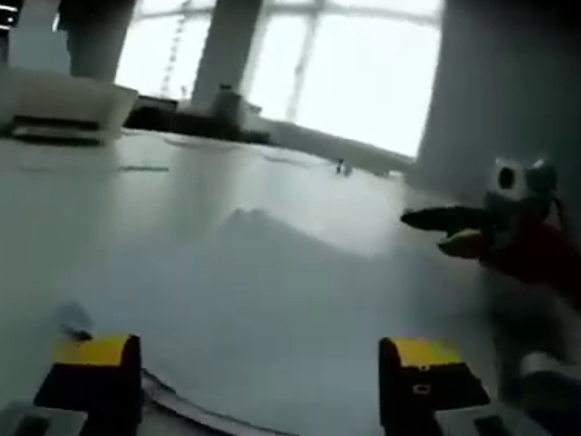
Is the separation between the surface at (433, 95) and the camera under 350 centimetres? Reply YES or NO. YES
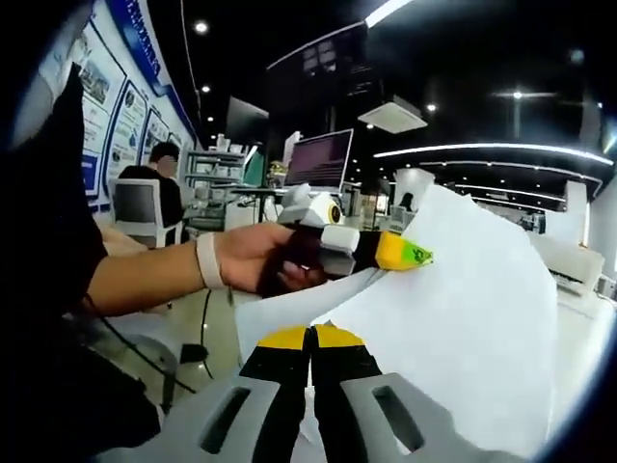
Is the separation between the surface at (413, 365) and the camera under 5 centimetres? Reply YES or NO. NO
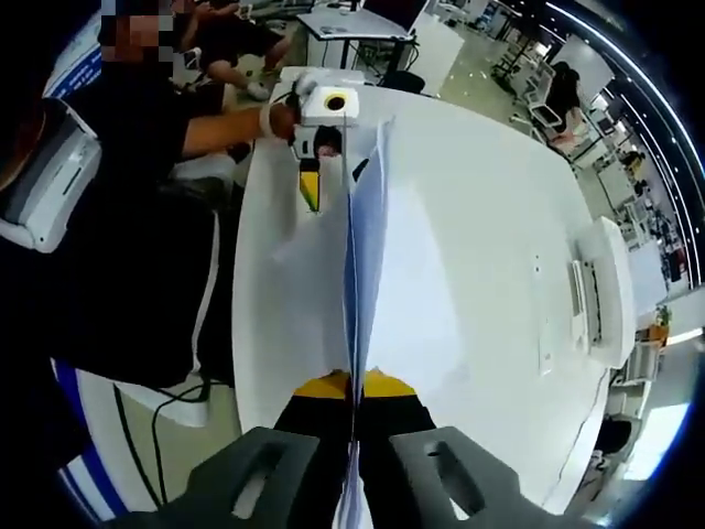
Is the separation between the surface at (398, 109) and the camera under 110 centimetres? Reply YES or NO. YES
